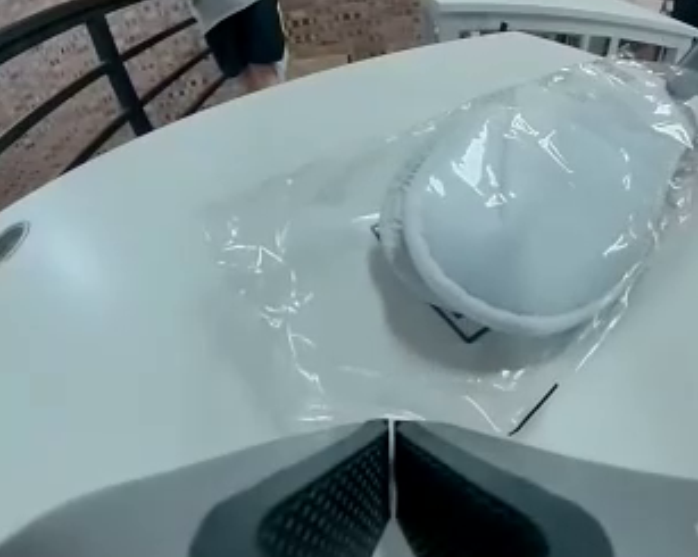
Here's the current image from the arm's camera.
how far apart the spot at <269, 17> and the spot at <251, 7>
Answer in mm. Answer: 92mm
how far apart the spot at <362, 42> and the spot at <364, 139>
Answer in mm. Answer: 2473mm
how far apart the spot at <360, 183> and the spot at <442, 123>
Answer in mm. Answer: 99mm
